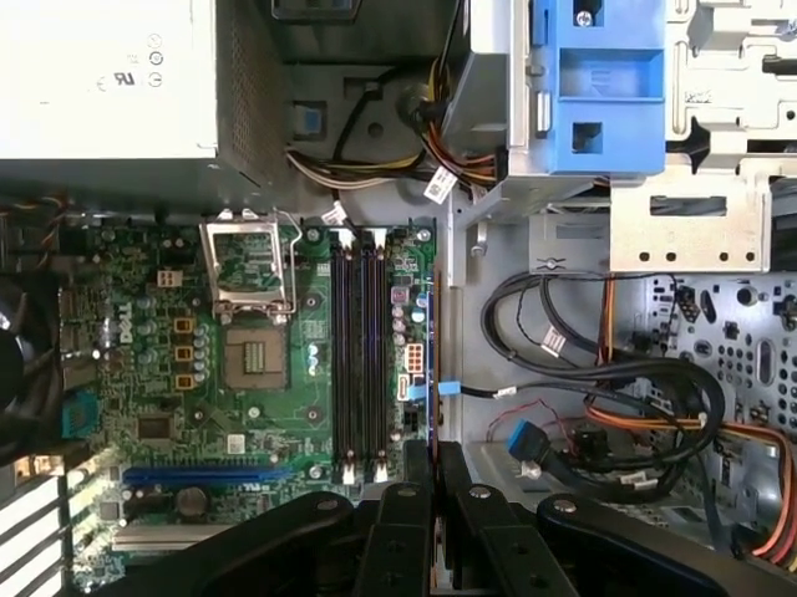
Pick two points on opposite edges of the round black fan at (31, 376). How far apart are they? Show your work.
Physical size ≈ 9.1 cm
Edge pixels: (31, 275), (31, 452)
Size in pixels = 452 - 275 = 177 px
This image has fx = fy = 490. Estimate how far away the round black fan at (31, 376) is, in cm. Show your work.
Depth = focal length * physical size / size in pixels = 490 * 9.1 / 177 = 25.2 cm
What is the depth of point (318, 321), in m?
0.33
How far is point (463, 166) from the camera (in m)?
0.30
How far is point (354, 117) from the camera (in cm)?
32.6
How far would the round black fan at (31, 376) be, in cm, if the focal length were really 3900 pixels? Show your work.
Depth = focal length * physical size / size in pixels = 3900 * 9.1 / 177 = 200.5 cm
